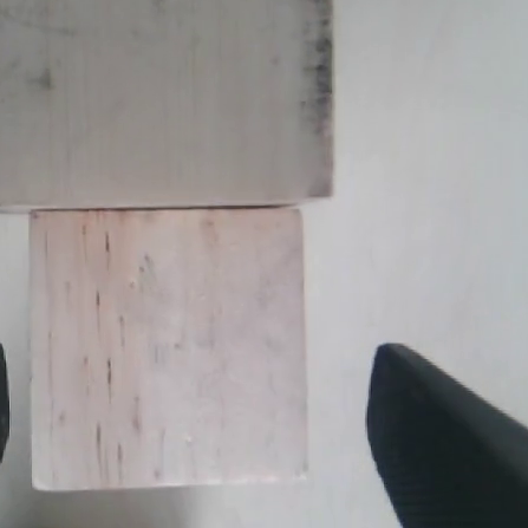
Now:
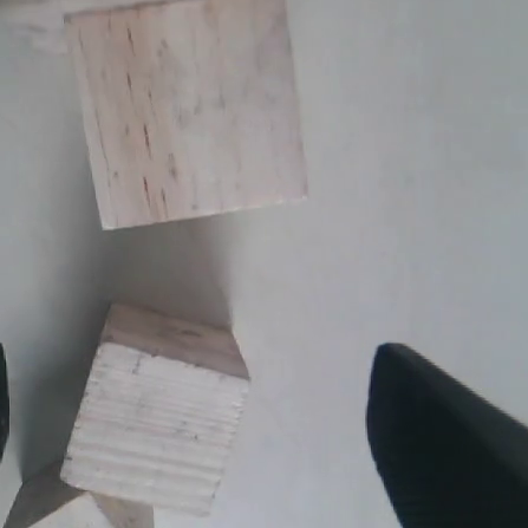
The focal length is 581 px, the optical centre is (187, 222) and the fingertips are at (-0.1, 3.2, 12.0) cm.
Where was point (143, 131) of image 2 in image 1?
[106, 364]
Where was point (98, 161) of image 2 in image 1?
[42, 396]
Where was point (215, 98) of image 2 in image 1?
[203, 335]
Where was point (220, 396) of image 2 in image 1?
out of view
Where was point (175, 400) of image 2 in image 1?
out of view
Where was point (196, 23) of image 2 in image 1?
[191, 241]
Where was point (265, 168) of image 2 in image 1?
[257, 435]
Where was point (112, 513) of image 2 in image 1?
out of view
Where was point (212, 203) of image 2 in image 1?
[181, 471]
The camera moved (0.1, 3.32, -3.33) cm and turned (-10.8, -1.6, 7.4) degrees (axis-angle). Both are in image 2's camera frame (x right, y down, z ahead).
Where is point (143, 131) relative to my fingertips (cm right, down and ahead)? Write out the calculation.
Same point in image 1: (106, 364)
Lens distortion: small
Corrected for the turn = (106, 364) rotated by (10.8, 1.6, -7.4) degrees = (136, 260)
Shift in y = 260 − 131 = 129 px
Pixels from centre = 260 − 222 = 38 px
Depth = (focal length × move down − pixels from centre × move ahead) / shift = (581 × 3.32 − 38 × (-3.33)) / 129 = (1928.92 − (-126.54)) / 129 = 2055.46 / 129 = 15.9 cm
Right of the camera = (x − centre x) × depth / focal length = (143 − 187) × 15.9 / 581 = -1.2 cm
Down from the camera = (y − centre y) × depth / focal length = (131 − 222) × 15.9 / 581 = -2.5 cm
Offset = (right, down, depth) − fingertips = (-1.2, -2.5, 15.9) − (-0.1, 3.2, 12.0) = (-1.1, -5.7, 3.9) cm
Between the fingers? no
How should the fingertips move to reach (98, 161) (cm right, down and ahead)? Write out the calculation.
Same point in image 1: (42, 396)
Lens distortion: small
Corrected for the turn = (42, 396) rotated by (10.8, 1.6, -7.4) degrees = (80, 297)
Shift in y = 297 − 161 = 136 px
Pixels from centre = 297 − 222 = 75 px
Depth = (focal length × move down − pixels from centre × move ahead) / shift = (581 × 3.32 − 75 × (-3.33)) / 136 = (1928.92 − (-249.75)) / 136 = 2178.67 / 136 = 16.0 cm
Right of the camera = (x − centre x) × depth / focal length = (98 − 187) × 16.0 / 581 = -2.5 cm
Down from the camera = (y − centre y) × depth / focal length = (161 − 222) × 16.0 / 581 = -1.7 cm
Offset = (right, down, depth) − fingertips = (-2.5, -1.7, 16.0) − (-0.1, 3.2, 12.0) = (-2.4, -4.9, 4.0) cm
Between the fingers? no
